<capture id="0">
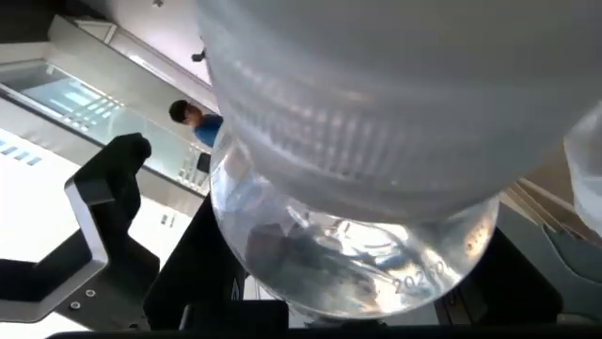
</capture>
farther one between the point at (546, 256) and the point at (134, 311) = the point at (546, 256)
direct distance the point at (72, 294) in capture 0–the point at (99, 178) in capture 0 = 14.7 cm
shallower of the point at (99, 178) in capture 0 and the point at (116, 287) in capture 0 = the point at (99, 178) in capture 0
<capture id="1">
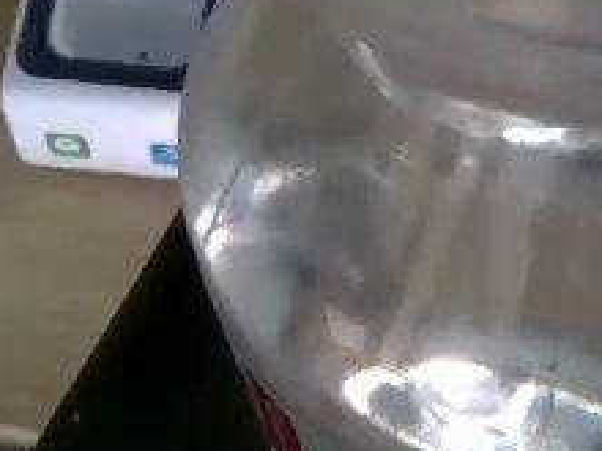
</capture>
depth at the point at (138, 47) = 39.7 cm
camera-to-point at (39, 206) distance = 44.1 cm
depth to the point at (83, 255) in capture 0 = 28.2 cm
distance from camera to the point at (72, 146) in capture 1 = 41.5 cm
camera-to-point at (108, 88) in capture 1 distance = 38.9 cm
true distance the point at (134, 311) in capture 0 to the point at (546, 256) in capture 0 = 129.9 cm
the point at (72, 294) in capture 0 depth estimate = 29.2 cm
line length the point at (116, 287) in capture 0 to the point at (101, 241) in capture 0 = 6.4 cm
